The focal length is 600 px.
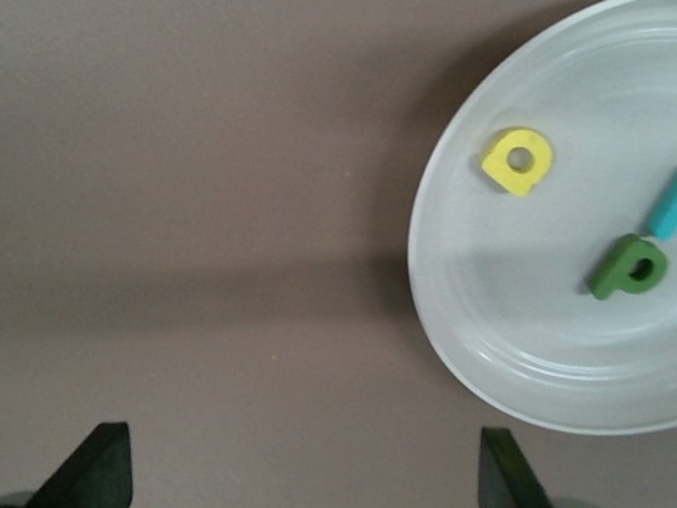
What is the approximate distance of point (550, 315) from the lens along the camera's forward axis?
0.276 metres

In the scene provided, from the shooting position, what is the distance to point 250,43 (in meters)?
0.231

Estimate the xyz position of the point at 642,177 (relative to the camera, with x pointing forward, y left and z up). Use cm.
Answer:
(24.6, -12.8, 3.2)

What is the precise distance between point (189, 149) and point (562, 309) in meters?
0.182

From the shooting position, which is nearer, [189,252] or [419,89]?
[419,89]

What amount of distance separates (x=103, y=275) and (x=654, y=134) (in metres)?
0.248

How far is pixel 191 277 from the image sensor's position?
0.907 ft

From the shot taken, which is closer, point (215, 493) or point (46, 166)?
point (46, 166)

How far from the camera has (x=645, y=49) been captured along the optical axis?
0.220 metres

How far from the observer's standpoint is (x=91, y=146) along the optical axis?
25.0 centimetres

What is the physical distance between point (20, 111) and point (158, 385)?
0.145 meters

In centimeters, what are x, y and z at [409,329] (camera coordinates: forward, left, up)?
(28.7, -3.4, -3.6)

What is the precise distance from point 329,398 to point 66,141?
0.172m

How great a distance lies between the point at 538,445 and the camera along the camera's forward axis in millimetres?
317

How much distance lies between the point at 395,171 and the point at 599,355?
135mm

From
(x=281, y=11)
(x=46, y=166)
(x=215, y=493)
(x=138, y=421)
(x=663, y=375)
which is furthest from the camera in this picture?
(x=215, y=493)

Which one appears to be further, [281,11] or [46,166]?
[46,166]

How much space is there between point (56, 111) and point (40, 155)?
22 millimetres

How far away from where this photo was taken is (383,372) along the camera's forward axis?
0.977 feet

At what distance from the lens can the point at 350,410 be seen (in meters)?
0.308

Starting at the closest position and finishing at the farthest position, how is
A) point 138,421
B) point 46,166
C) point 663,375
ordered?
point 46,166
point 663,375
point 138,421

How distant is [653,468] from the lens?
322mm

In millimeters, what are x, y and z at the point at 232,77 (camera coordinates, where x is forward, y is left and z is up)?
(237, 43, 71)
